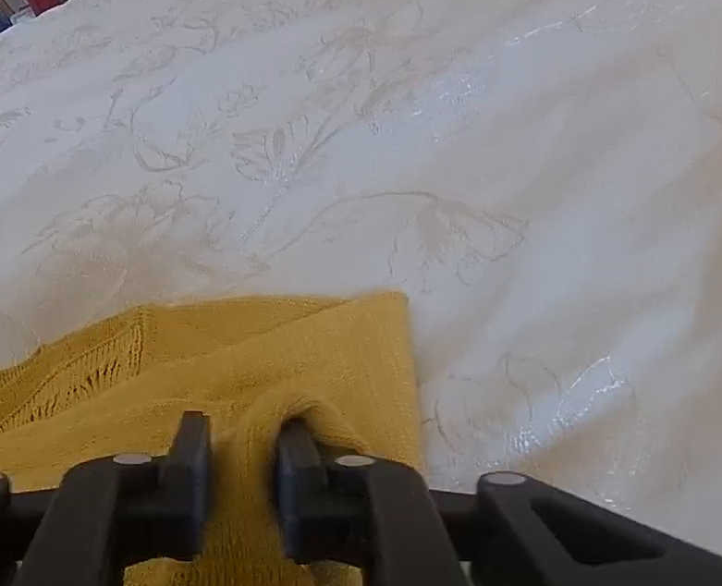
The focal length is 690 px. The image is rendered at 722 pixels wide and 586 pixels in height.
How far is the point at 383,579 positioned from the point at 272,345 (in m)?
0.142

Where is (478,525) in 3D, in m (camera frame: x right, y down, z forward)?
(0.017, 0.032, 0.091)

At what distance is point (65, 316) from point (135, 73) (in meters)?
0.253

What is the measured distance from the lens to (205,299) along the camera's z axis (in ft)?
0.768

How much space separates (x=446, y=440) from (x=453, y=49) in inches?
7.69

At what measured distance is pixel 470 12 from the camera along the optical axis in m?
0.320

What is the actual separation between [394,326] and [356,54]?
0.576ft

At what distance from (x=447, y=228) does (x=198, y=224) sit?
0.102 meters

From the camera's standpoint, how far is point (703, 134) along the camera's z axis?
0.227 meters

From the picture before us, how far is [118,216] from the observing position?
0.961ft

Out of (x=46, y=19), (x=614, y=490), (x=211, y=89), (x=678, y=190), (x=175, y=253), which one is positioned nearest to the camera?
(x=614, y=490)

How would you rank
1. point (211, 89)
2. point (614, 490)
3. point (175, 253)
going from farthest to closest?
point (211, 89)
point (175, 253)
point (614, 490)

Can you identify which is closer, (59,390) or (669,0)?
(59,390)

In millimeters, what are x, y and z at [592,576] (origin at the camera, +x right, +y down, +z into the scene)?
(26, 30, 67)

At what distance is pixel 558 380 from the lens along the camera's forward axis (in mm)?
182

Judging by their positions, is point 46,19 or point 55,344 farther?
point 46,19

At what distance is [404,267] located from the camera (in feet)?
0.745

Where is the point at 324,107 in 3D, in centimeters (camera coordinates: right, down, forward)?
(-1.5, -8.3, 30.3)

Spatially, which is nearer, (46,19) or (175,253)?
(175,253)

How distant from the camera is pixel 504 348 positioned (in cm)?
19.6

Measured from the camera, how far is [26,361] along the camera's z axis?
237 millimetres

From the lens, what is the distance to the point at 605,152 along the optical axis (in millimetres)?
238

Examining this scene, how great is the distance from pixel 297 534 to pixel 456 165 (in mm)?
186
